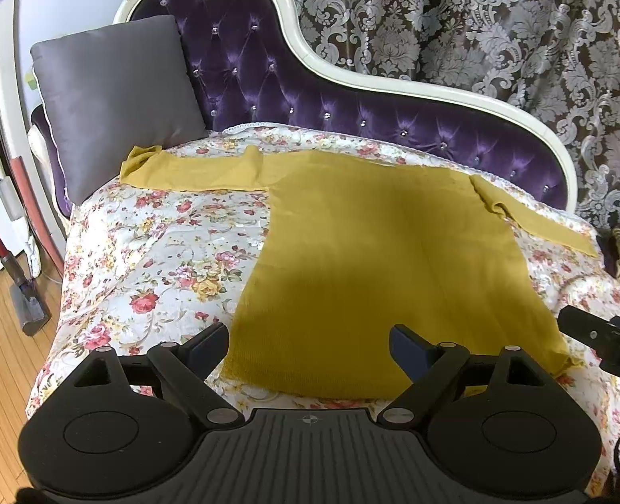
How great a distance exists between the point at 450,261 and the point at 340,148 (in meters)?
0.368

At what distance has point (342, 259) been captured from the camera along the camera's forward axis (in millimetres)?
330

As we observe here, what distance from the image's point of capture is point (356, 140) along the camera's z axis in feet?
2.042

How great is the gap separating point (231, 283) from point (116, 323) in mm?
113

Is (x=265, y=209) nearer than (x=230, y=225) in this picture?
No

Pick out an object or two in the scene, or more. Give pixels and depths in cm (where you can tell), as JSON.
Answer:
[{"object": "black bar", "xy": [597, 336]}, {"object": "purple tufted backrest", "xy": [353, 113], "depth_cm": 66.1}, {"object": "floral bedspread", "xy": [152, 257], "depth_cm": 27.6}, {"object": "grey cushion", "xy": [113, 96], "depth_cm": 41.4}, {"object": "vacuum cleaner", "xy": [21, 281]}]

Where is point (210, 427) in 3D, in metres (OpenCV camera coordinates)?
(-0.022, 0.039, 0.056)

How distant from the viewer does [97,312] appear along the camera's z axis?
8.37 inches

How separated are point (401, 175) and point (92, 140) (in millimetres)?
582

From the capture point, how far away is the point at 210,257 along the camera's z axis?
0.939 feet

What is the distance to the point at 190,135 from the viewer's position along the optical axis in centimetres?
59.5

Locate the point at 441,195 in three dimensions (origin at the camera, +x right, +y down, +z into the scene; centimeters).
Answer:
(23.9, -10.3, 49.6)

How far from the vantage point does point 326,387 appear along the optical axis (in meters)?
0.203

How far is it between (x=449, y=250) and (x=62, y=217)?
0.805 metres

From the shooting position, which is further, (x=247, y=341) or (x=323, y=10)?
(x=323, y=10)

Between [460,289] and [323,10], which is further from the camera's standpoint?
[323,10]

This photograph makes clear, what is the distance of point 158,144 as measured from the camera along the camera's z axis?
0.534 m

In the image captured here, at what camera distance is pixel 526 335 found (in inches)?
10.34
